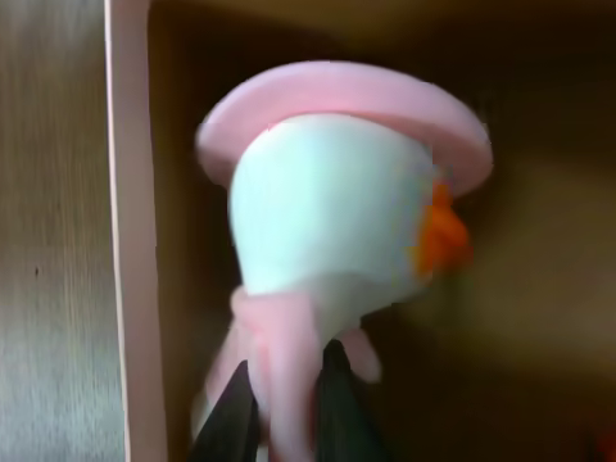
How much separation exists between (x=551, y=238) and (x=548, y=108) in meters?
0.05

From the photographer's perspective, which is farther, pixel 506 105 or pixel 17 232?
pixel 17 232

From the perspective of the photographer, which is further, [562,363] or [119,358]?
[119,358]

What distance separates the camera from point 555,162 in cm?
16.2

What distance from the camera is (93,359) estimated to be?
0.21 m

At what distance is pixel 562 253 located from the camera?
16.2 centimetres

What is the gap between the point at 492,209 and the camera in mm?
167

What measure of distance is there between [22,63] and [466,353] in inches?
10.75

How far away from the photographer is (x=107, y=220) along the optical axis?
21.0 cm

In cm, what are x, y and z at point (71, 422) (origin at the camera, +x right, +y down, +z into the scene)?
(-13.1, 10.7, 21.7)

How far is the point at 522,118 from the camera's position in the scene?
6.44 inches

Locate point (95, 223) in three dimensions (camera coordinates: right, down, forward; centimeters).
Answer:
(-11.3, -0.4, 21.1)

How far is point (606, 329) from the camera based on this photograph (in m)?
0.16

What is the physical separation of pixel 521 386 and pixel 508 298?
0.03m

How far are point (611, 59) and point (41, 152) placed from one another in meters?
0.26

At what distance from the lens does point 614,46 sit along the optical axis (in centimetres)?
15.5

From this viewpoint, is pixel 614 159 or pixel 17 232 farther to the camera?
pixel 17 232

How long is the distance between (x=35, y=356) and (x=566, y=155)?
276 millimetres

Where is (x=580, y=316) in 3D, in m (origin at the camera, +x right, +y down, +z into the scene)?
(0.098, 0.031, 0.161)

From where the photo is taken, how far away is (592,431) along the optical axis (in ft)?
0.53

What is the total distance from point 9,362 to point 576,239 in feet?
0.95
